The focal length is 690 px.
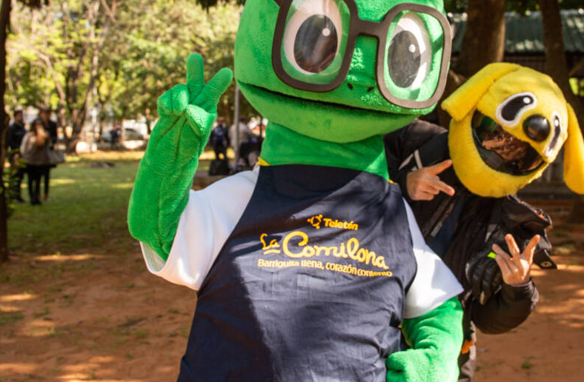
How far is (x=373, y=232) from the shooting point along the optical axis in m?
1.84

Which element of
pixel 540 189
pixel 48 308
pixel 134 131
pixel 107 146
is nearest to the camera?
pixel 48 308

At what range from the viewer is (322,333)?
172 cm

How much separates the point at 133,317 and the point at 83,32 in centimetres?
2500

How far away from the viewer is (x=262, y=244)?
179cm

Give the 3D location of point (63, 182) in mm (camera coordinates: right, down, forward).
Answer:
(-5629, -237, 17815)

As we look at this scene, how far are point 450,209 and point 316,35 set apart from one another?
705 mm

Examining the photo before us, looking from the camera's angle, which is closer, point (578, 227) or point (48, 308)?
point (48, 308)

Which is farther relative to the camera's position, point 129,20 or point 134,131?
point 134,131

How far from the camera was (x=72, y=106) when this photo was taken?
31189 mm

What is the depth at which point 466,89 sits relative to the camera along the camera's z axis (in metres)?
2.05

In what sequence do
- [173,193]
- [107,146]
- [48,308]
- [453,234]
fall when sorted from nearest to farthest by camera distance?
[173,193]
[453,234]
[48,308]
[107,146]

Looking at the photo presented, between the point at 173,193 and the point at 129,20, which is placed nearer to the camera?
the point at 173,193

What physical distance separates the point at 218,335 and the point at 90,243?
8030 mm

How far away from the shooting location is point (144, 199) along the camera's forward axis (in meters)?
1.78

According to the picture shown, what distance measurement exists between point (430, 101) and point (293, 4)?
0.46m

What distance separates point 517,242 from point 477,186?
203 mm

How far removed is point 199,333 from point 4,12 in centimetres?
681

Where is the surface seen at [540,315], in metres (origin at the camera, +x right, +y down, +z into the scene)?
(2.19, 1.10, 6.03)

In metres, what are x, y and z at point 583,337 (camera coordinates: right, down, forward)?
(2.31, 1.16, 5.42)

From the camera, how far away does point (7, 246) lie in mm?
8165

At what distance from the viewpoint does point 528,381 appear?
467 centimetres

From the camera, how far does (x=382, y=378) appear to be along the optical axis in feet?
5.87
